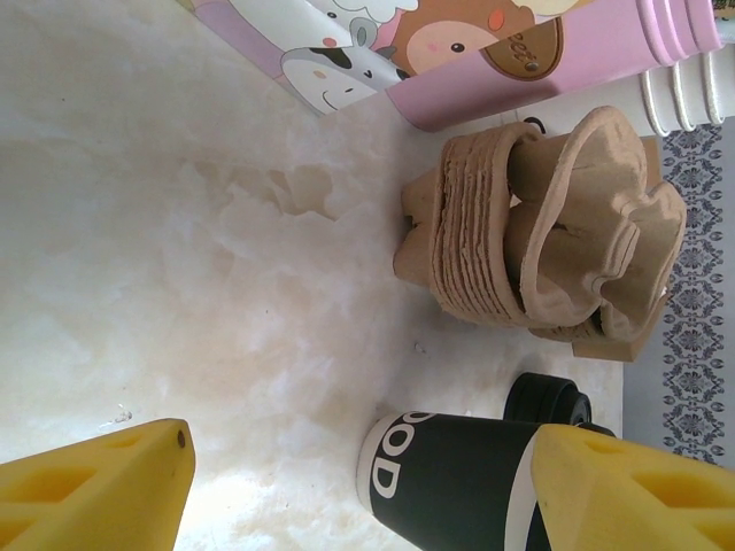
1. Work out how the tool tip must move in its own frame to touch the cartoon-printed bag near (x=335, y=52).
12mm to the left, 75mm up, 134mm forward
